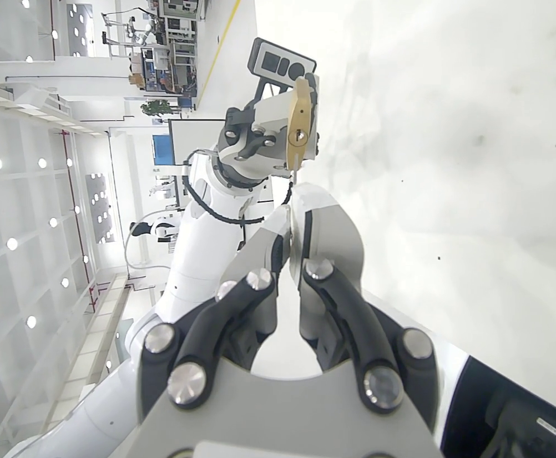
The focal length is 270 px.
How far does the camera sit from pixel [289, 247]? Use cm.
11.6 cm

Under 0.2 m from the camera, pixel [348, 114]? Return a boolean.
False

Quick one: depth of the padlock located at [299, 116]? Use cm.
14.5 cm

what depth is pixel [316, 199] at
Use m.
0.102 m

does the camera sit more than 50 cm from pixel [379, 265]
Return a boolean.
False

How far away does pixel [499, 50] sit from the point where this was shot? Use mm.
166 mm

